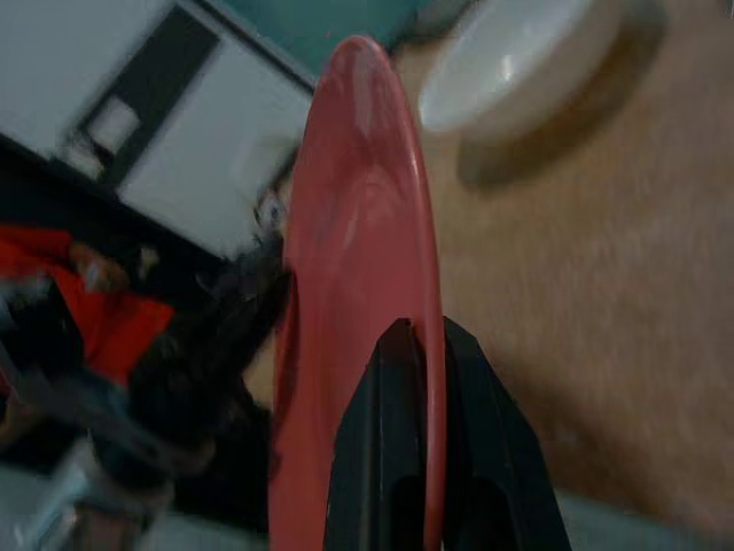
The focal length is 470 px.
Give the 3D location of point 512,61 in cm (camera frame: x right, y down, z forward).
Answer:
(11.0, -15.0, 33.6)

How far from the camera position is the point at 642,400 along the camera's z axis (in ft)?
0.489

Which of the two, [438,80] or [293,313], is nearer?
[293,313]

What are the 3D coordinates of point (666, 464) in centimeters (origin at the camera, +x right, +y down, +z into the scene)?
(8.9, 5.8, 13.4)

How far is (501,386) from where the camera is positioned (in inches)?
3.07

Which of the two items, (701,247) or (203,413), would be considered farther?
(203,413)

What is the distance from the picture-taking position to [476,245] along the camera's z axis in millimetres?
271

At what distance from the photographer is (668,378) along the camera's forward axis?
14.6 centimetres

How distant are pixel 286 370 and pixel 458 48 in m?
0.278

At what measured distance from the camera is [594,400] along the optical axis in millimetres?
163

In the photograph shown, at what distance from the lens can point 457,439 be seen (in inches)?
2.70

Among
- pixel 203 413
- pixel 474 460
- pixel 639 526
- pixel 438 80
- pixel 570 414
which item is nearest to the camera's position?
pixel 474 460

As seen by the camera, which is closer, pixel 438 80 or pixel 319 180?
pixel 319 180

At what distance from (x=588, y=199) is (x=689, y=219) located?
2.06 inches

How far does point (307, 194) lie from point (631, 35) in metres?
0.200

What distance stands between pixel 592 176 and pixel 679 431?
12.8 centimetres

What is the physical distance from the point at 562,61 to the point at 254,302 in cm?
20.8

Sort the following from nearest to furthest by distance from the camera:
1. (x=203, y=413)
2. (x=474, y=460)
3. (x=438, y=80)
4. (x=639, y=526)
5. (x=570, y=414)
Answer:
(x=474, y=460) → (x=639, y=526) → (x=570, y=414) → (x=203, y=413) → (x=438, y=80)

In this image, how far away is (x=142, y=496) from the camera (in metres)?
0.239

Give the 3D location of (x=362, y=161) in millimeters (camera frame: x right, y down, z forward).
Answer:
(1, -37, 162)

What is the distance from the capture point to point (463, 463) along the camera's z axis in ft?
0.214

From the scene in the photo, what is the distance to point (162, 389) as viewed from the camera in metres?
0.224

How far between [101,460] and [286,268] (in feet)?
0.437
